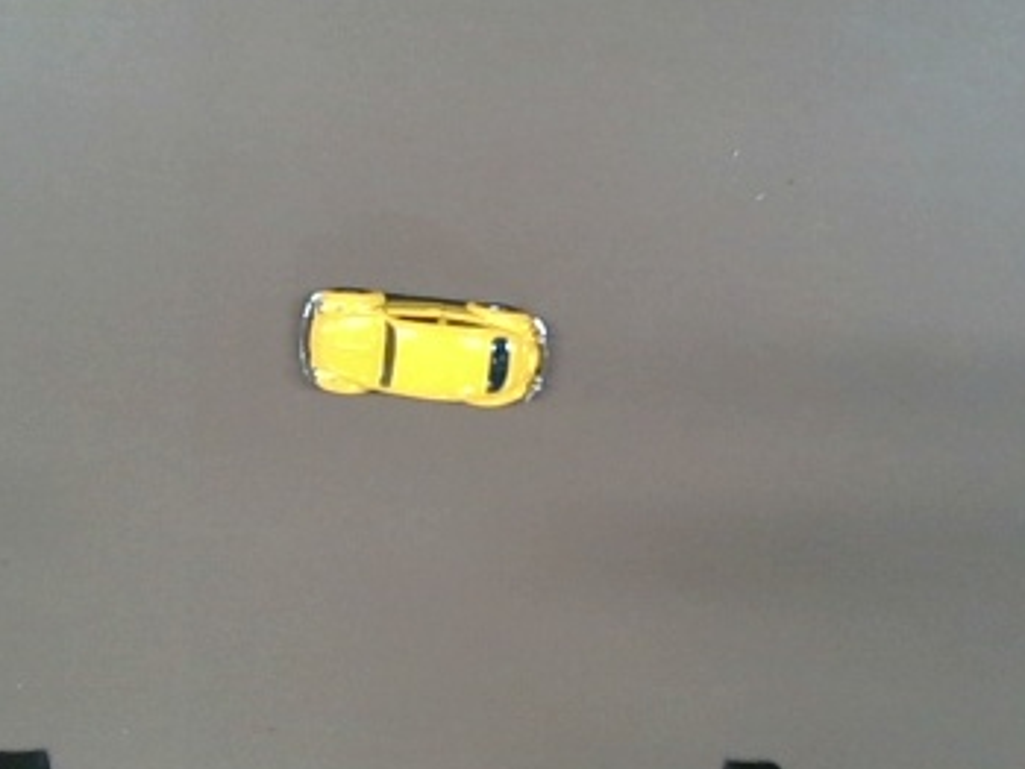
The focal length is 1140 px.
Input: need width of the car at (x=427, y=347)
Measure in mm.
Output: 45 mm.
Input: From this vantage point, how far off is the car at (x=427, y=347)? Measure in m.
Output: 0.504 m.
